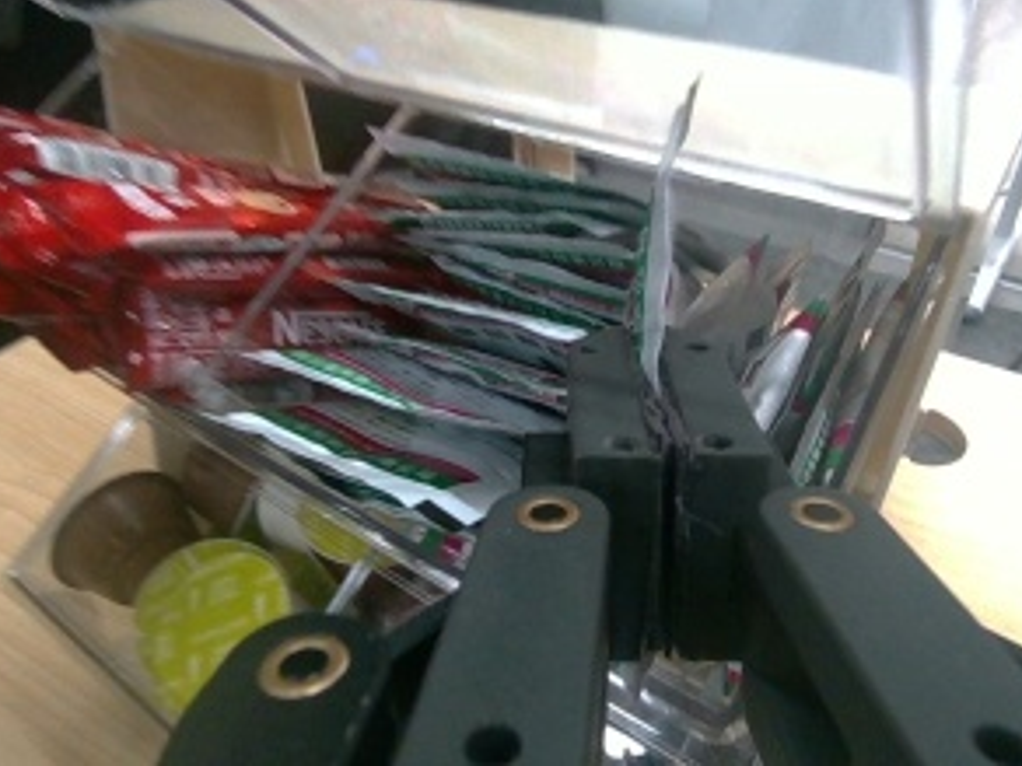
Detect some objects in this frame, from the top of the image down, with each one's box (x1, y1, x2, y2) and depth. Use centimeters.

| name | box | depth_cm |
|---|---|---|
| red coffee packet | [122, 252, 444, 297] | 15.9 |
| red coffee packet | [112, 287, 402, 392] | 16.1 |
| brown paper cup | [52, 472, 200, 605] | 28.9 |
| green coffee pod | [136, 539, 290, 717] | 25.2 |

